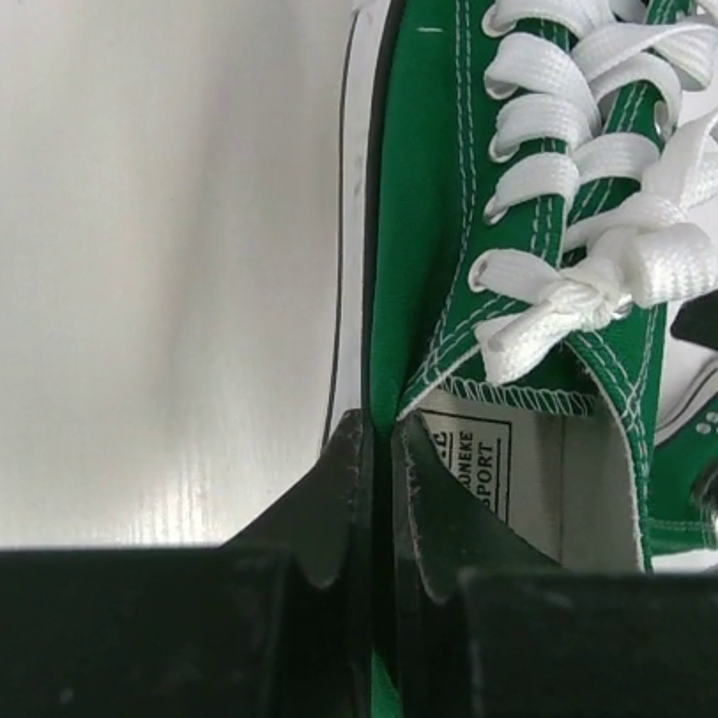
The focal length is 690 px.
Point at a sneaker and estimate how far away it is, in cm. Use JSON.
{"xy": [526, 55], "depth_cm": 14.3}
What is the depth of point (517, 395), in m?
0.151
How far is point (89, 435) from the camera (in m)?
0.239
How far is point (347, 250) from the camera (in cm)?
15.7
